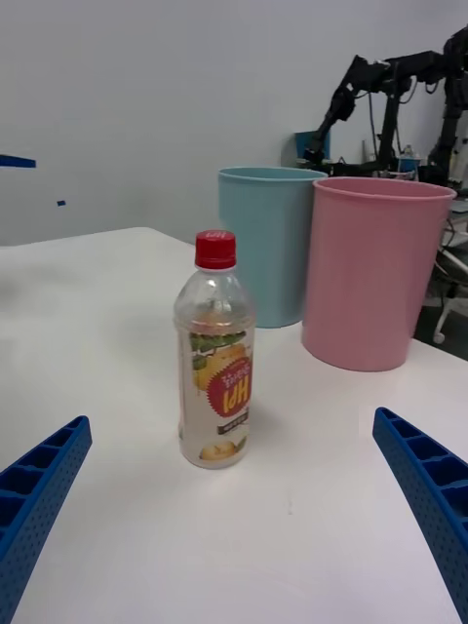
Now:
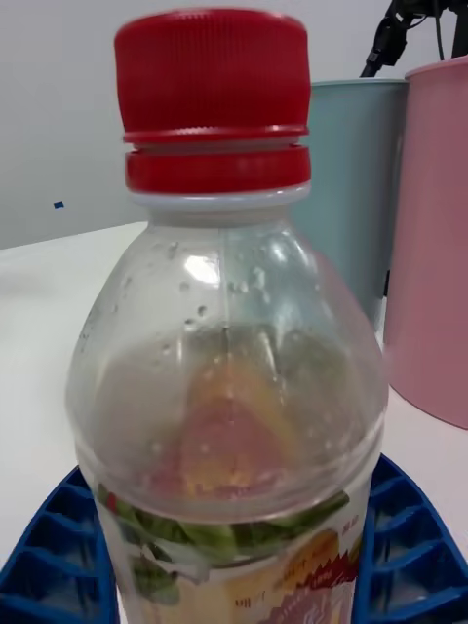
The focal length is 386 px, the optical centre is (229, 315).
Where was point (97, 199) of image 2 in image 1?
[95, 200]
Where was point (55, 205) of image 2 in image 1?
[58, 203]
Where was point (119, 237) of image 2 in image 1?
[124, 239]
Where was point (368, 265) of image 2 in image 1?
[296, 277]
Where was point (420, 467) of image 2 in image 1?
[309, 380]
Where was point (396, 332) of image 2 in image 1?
[307, 315]
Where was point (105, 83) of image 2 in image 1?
[108, 101]
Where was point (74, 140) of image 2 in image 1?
[78, 148]
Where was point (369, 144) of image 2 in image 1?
[296, 211]
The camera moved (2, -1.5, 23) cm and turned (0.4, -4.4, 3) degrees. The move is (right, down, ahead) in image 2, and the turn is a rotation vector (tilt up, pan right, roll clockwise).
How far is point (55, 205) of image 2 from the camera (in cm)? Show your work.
Same point in image 1: (58, 203)
Lens distortion: small
Corrected for the turn = (58, 203) rotated by (-0.4, 4.4, -3) degrees = (87, 217)
Shift in x = 87 - 55 = 32 px
Pixels from centre = 87 - 229 = -142 px
Depth = (focal length * move right - pixels from centre * move ahead) / shift = (386 * 2 - (-142) * 23) / 32 = (772 - (-3266)) / 32 = 4038 / 32 = 126.2 cm
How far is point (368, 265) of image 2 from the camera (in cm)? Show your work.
Same point in image 1: (296, 277)
Lens distortion: small
Corrected for the turn = (296, 277) rotated by (-0.4, 4.4, -3) degrees = (325, 275)
Shift in x = 325 - 368 = -43 px
Pixels from centre = 325 - 229 = 96 px
Depth = (focal length * move right - pixels from centre * move ahead) / shift = (386 * 2 - 96 * 23) / (-43) = (772 - 2208) / (-43) = -1436 / (-43) = 33.4 cm
